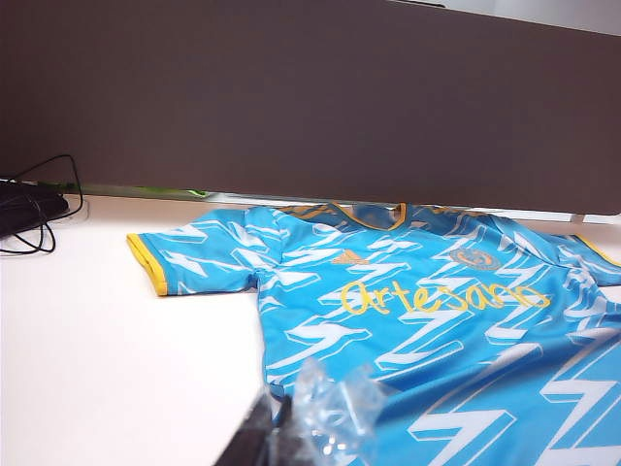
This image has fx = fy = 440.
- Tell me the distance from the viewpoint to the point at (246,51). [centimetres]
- 64.2 cm
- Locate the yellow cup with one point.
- I can't see the yellow cup here.
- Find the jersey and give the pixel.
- (417,321)
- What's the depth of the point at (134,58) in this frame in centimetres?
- 62.5 cm
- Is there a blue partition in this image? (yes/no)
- No
